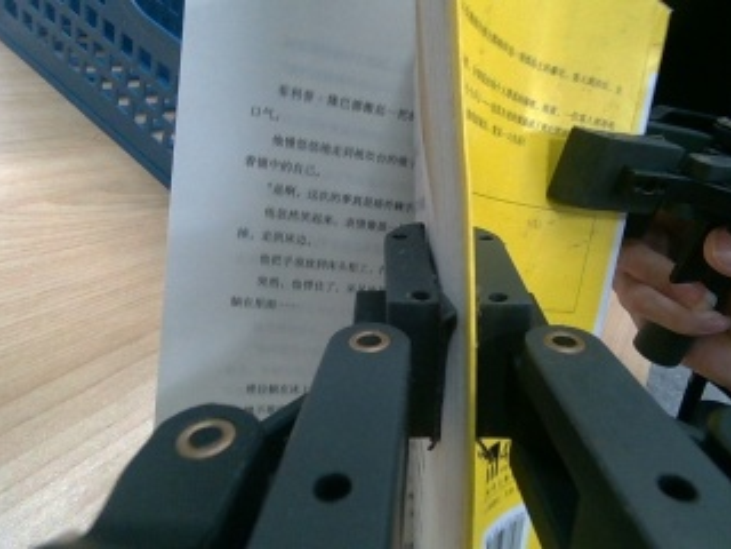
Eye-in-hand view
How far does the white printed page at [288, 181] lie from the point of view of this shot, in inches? 5.9 in
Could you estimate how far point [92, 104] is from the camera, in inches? 13.5 in
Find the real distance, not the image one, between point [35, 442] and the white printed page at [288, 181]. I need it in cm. 13.8 cm
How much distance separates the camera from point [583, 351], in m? 0.072 m
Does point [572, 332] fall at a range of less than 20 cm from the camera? Yep
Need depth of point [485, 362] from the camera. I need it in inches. 3.2 in
